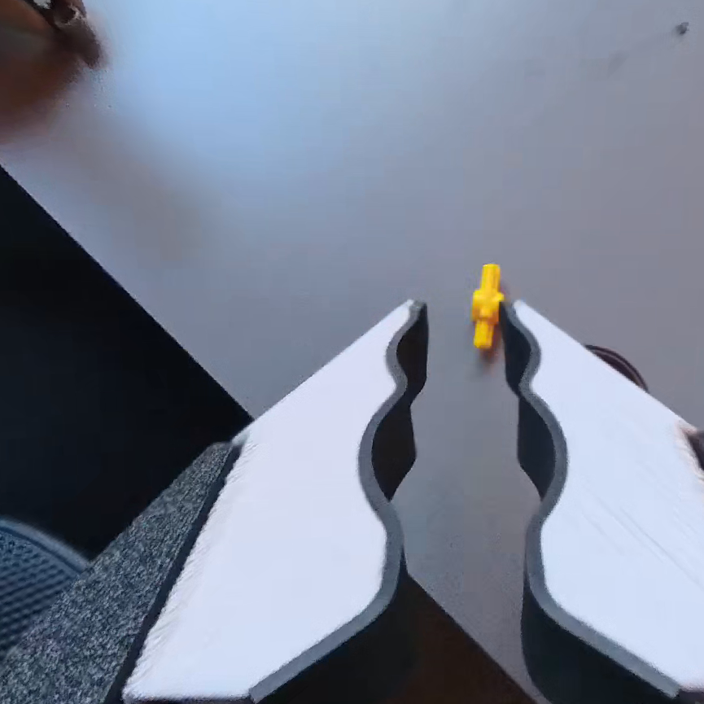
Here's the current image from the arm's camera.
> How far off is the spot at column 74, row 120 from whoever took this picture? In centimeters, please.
Around 20.8 cm.
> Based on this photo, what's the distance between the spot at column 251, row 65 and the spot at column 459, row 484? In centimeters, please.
Around 13.6 cm.
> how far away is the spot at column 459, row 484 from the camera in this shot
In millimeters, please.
Around 167 mm.
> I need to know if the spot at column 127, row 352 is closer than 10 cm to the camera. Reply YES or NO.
NO.
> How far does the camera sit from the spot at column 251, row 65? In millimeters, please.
Around 205 mm.
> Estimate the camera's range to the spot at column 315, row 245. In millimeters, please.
Around 189 mm.
